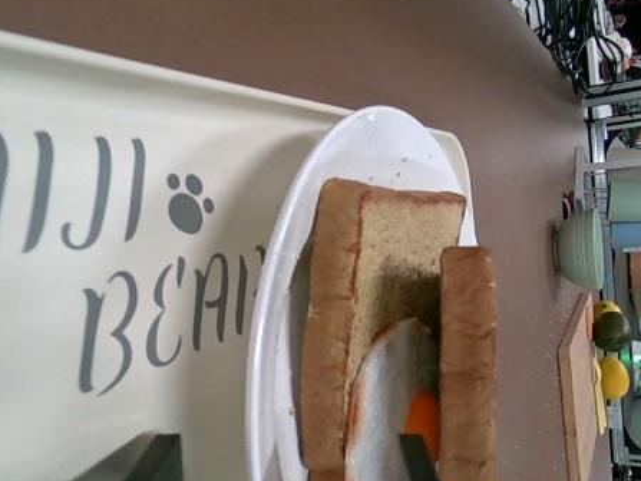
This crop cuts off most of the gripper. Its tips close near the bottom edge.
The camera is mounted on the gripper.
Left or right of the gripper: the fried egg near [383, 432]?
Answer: Relative to the end effector, the fried egg near [383, 432] falls on the right.
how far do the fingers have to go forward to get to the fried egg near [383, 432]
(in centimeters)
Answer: Counting only the direction the gripper points, the fried egg near [383, 432] is ahead of the jaw tips by 4.7 cm.
